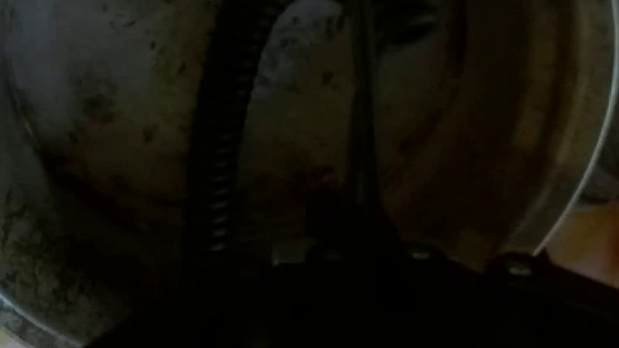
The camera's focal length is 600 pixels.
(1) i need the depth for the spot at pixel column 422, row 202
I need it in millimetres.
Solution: 205 mm, roughly.
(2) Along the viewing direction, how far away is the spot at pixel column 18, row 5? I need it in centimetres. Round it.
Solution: The camera is 16 cm from the spot at pixel column 18, row 5.
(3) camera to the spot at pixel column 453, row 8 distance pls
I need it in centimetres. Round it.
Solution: Depth: 18 cm.
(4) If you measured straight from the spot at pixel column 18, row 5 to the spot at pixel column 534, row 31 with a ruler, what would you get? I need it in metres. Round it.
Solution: ~0.13 m
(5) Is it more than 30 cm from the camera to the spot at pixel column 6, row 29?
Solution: no
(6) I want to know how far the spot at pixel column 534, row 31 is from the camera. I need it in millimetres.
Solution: Around 154 mm.
